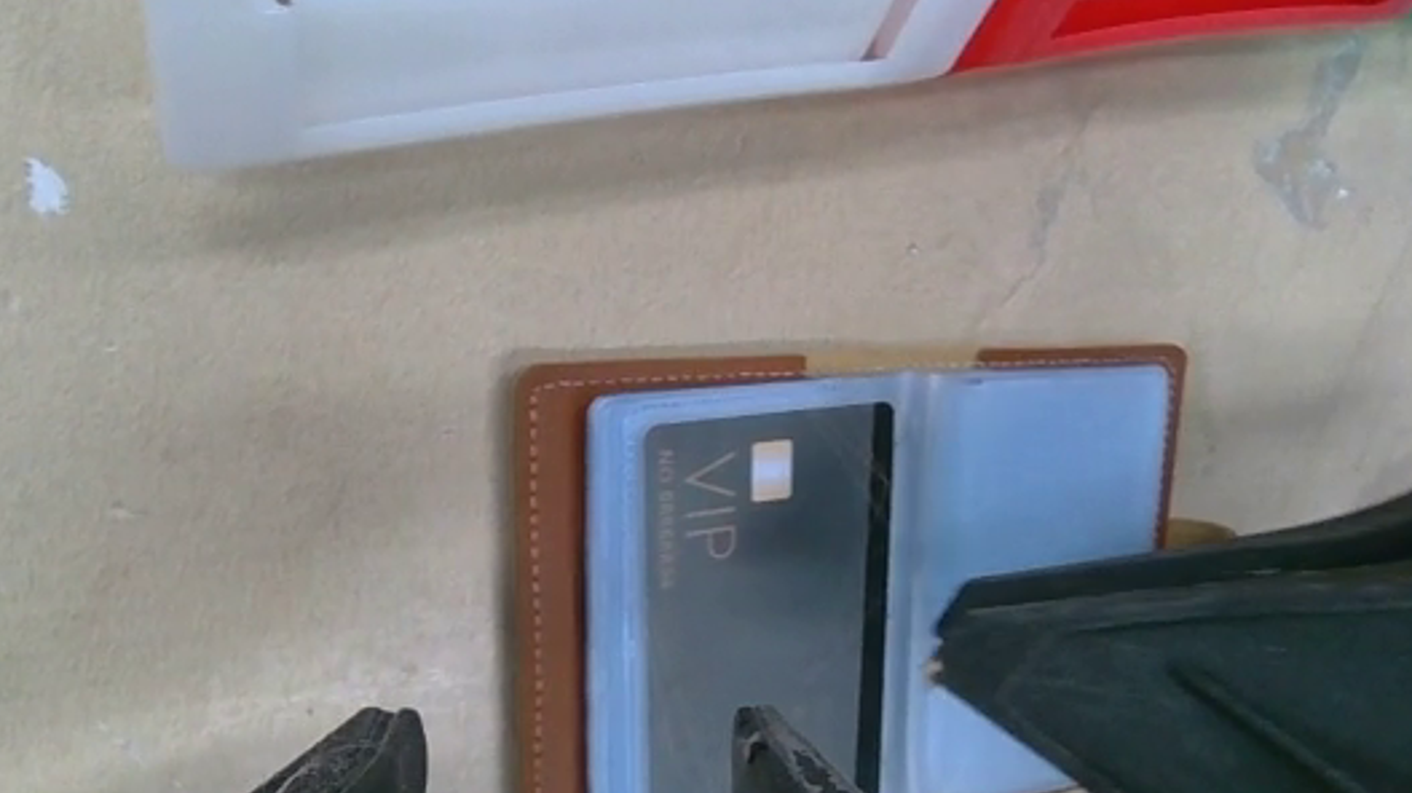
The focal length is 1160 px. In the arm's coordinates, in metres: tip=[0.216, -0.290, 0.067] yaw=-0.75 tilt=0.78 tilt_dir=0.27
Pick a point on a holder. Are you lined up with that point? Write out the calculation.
Holder: pixel (558, 663)
Spot straight below the gripper: (436, 629)
Gap right in the image ≈ 0.022 m
Gap up in the image ≈ -0.009 m
Image right, in the arm's axes = (cos(yaw), sin(yaw)) = (cos(-0.75), sin(-0.75)) = (0.732, -0.682)
Image up, in the arm's axes = (-sin(yaw), cos(yaw)) = (0.682, 0.732)
Move = gap right · image right + gap up · image up = 0.022 · (0.732, -0.682) + (-0.009) · (0.682, 0.732) = (0.010, -0.022) m
Goal = tip + move = (0.216, -0.290) + (0.010, -0.022) = (0.226, -0.312) m
Length of the move = √(0.010² + (-0.022)²) = 0.024 m
Lined up (within 0.02 m)? 0.024 ≥ 0.02, so no
